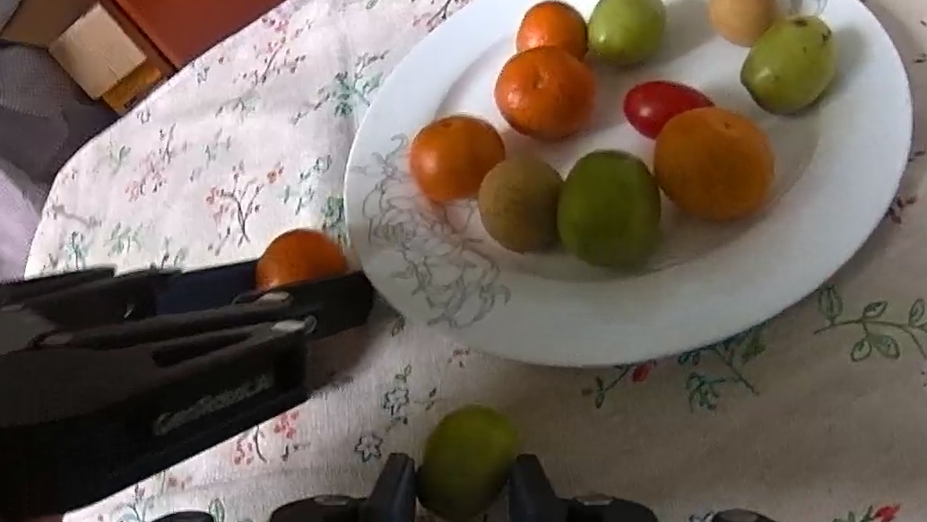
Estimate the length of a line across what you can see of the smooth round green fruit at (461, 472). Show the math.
Real span ≈ 2.6 cm
Edges: (444, 517), (487, 407)
Apparent span = √((487 - 444)² + (517 - 407)²) = 118 px
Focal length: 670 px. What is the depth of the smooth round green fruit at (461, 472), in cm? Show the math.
Distance = focal length · real span / apparent span = 670 · 2.6 / 118 = 14.8 cm
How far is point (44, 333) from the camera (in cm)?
14.3
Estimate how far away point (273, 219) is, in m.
0.29
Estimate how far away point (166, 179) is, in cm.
35.8
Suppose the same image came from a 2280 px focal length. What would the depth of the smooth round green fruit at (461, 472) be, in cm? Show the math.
Distance = focal length · real span / apparent span = 2280 · 2.6 / 118 = 50.2 cm
